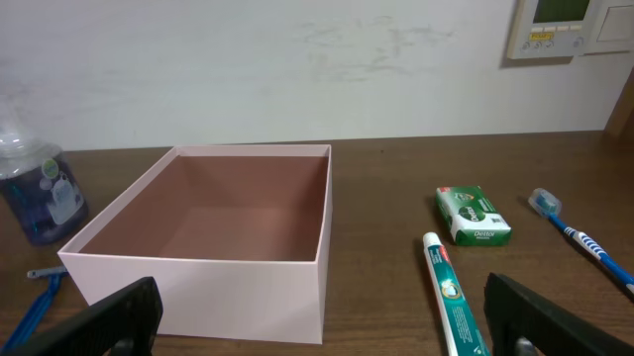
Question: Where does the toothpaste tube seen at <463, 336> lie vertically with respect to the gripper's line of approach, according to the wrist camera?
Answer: Down: 14.2 centimeters.

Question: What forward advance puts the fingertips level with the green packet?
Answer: Approx. 21.7 centimeters.

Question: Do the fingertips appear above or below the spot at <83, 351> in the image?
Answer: Above.

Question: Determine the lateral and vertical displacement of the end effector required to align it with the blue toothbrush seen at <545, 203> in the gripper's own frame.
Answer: Right: 28.1 centimeters, then down: 12.0 centimeters.

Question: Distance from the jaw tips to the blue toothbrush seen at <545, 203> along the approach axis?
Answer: Approx. 27.1 centimeters.

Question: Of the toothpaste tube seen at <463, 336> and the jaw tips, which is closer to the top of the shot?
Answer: The jaw tips.

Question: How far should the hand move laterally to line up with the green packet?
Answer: Right: 17.4 centimeters.

